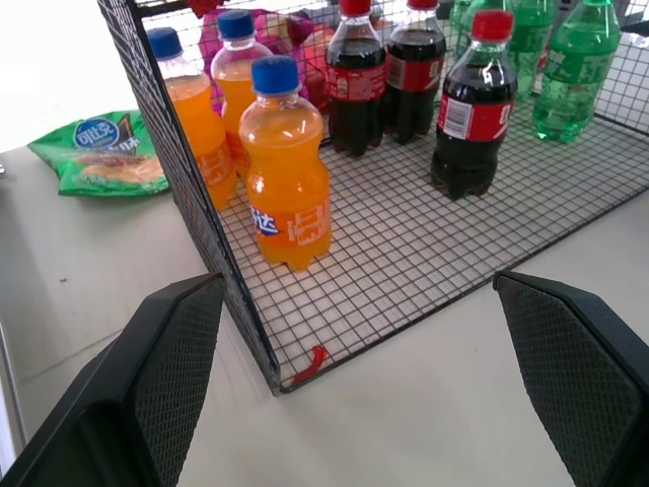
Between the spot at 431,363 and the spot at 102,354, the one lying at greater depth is the spot at 431,363.
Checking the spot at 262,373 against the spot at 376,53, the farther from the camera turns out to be the spot at 376,53.
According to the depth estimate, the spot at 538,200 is 39.0 cm from the camera.
